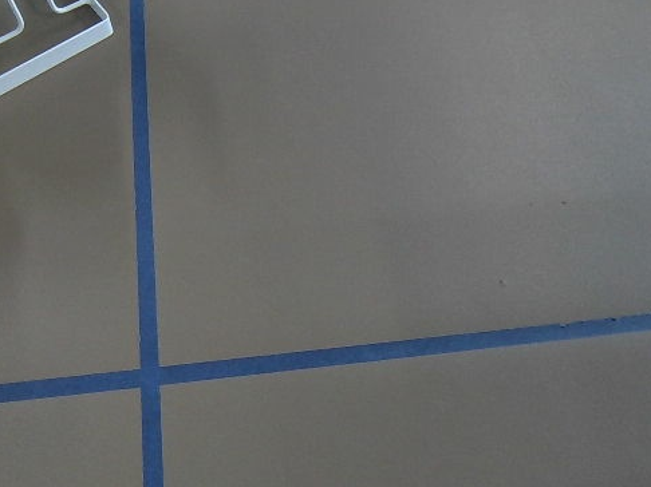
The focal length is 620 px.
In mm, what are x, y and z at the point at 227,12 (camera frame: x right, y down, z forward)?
(-69, -162, 436)

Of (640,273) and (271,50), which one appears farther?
(271,50)

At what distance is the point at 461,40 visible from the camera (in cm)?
44.6

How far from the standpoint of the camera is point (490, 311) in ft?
1.196

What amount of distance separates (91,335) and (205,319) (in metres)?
0.062

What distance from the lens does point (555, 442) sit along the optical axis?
337mm

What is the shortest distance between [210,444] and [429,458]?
114mm

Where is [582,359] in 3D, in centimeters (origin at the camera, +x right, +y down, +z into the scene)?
(14.4, 6.5, 35.8)

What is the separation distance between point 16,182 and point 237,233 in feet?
0.450

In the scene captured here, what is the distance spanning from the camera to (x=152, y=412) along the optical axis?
321 mm

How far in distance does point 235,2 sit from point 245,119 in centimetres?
10.0

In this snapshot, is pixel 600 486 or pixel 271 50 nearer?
pixel 600 486

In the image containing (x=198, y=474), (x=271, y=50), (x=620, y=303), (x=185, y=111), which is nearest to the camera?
(x=198, y=474)

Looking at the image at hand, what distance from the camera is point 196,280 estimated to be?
354 mm

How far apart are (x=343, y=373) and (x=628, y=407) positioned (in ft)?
0.519

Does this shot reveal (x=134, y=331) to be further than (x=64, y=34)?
No

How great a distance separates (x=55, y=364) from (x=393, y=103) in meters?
0.263

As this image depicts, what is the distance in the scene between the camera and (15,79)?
15.35 inches

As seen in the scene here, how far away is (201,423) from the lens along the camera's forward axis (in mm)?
322

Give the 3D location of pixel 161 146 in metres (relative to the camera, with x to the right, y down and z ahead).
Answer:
(-0.103, -0.061, 0.387)

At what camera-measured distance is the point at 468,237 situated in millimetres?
383

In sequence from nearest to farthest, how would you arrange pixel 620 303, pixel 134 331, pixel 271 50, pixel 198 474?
pixel 198 474
pixel 134 331
pixel 620 303
pixel 271 50

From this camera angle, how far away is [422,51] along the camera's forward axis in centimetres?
43.9
